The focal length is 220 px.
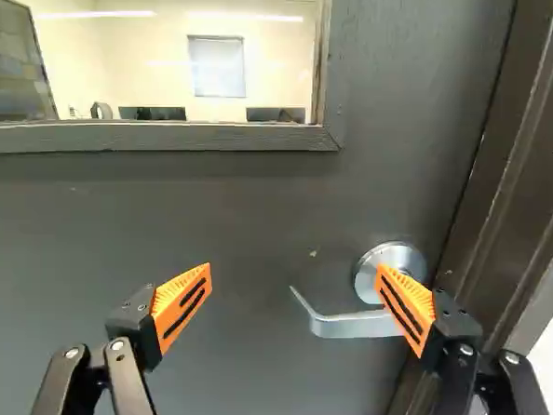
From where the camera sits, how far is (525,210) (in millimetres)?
172

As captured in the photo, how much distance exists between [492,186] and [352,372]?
1.011 ft

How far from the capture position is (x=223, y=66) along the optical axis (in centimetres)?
19.0

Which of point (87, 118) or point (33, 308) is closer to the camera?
point (87, 118)

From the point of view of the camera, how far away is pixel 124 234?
8.93 inches

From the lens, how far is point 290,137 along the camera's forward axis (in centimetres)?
19.2

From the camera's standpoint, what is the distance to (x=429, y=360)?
0.355 ft

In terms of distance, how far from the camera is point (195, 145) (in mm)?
193

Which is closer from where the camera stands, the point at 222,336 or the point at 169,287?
the point at 169,287

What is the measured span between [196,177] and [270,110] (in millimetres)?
90

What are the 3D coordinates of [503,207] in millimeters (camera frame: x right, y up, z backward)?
(203, 1, -188)

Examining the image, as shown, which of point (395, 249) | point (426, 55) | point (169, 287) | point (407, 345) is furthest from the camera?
point (407, 345)

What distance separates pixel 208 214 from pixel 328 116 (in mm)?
143

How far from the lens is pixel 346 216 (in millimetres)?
231

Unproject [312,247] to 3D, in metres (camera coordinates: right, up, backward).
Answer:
(0.039, -0.045, -0.241)

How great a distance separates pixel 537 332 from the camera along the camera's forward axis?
0.182 m

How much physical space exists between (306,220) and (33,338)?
0.360 m

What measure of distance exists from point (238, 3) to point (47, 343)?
1.382 feet

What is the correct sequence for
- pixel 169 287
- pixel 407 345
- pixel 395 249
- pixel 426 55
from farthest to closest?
pixel 407 345 > pixel 395 249 > pixel 426 55 > pixel 169 287

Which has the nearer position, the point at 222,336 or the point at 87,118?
the point at 87,118

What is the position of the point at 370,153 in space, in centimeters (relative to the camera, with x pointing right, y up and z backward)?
(8.9, 5.1, -21.0)

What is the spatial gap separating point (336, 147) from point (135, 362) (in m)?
0.195

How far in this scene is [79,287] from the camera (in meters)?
0.245
